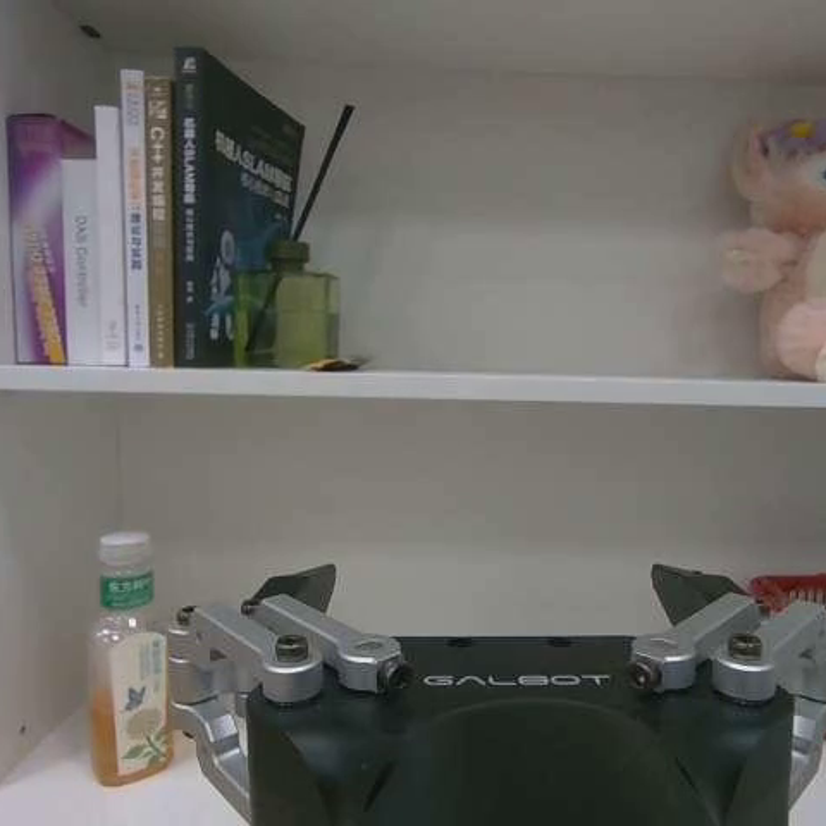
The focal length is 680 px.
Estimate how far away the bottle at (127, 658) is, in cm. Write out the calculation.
Physical size: about 20.6 cm
Opposite edges: (123, 532), (132, 780)
Apparent size = sqrt((132 - 123)^2 + (780 - 532)^2) = 248 px
Distance = focal length * physical size / apparent size = 680 * 20.6 / 248 = 56.5 cm
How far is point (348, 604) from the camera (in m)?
0.779
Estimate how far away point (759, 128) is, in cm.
70.7
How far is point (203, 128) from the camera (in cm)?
55.0
